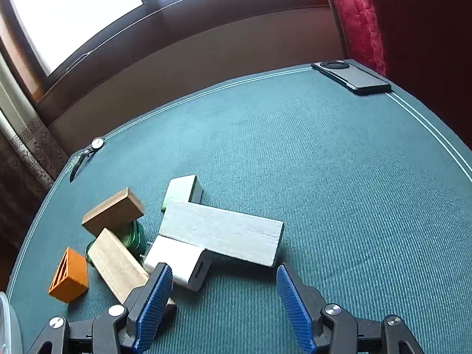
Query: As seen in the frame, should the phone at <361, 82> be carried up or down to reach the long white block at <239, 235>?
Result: down
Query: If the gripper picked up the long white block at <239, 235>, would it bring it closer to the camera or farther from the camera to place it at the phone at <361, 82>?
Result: farther
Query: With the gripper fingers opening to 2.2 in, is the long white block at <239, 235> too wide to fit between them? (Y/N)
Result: N
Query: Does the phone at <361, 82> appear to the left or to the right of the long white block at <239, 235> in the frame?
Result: right
